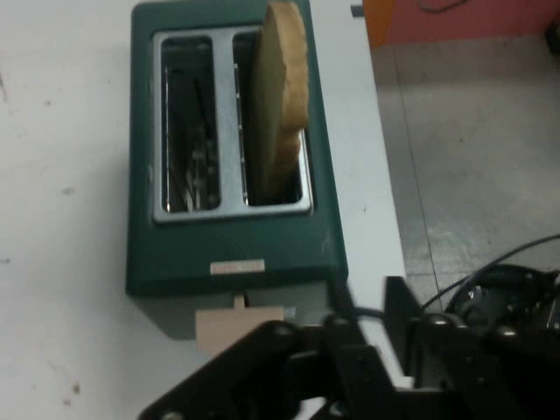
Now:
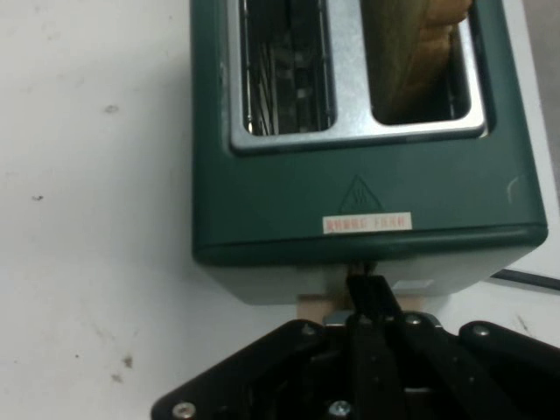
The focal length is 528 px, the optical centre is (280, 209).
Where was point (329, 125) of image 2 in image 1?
[217, 206]
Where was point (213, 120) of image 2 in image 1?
[142, 203]
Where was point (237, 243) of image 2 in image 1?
[155, 281]
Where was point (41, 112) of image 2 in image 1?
[11, 193]
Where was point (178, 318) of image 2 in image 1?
[118, 355]
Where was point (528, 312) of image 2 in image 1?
[384, 340]
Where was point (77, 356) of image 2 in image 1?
[35, 387]
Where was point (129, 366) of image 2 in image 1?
[78, 392]
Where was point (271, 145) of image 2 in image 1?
[179, 220]
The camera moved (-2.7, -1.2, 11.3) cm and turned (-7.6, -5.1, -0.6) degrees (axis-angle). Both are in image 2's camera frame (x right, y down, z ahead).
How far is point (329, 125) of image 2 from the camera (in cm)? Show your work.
Same point in image 1: (217, 206)
Lens distortion: small
Corrected for the turn = (217, 206) rotated by (7.6, 5.1, 0.6) degrees = (264, 135)
Parallax in x = 264 - 329 = -65 px
Pixels from centre = 264 - 280 = -16 px
Depth = (focal length · move right - pixels from centre · move ahead) / parallax = (528 · (-2.7) - (-16) · 11.3) / (-65) = (-1425.6 - (-180.8)) / (-65) = -1244.8 / (-65) = 19.2 cm
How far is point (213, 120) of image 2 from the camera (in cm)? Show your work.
Same point in image 1: (142, 203)
Lens distortion: small
Corrected for the turn = (142, 203) rotated by (7.6, 5.1, 0.6) degrees = (191, 132)
Parallax in x = 191 - 213 = -22 px
Pixels from centre = 191 - 280 = -89 px
Depth = (focal length · move right - pixels from centre · move ahead) / parallax = (528 · (-2.7) - (-89) · 11.3) / (-22) = (-1425.6 - (-1005.7)) / (-22) = -419.9 / (-22) = 19.1 cm
